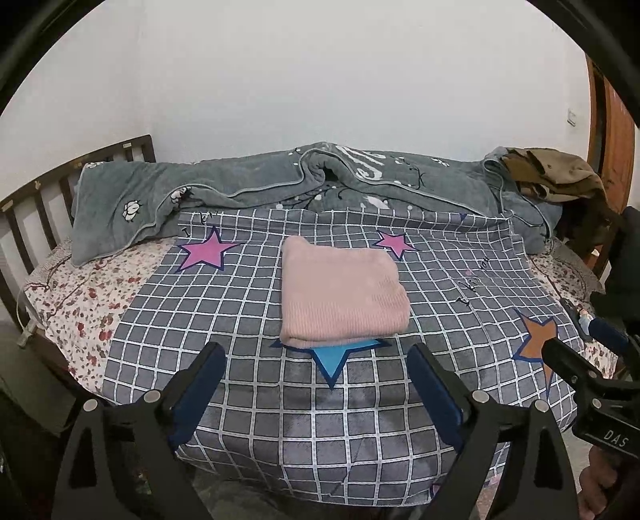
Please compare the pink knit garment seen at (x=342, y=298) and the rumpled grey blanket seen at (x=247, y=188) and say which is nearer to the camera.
the pink knit garment

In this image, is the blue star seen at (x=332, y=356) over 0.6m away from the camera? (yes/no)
no

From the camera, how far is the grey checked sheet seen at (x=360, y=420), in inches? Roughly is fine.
roughly 11in

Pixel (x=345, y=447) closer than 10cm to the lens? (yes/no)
no

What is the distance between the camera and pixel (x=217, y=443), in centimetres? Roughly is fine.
roughly 25cm

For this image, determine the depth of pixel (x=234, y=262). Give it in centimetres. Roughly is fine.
roughly 53cm

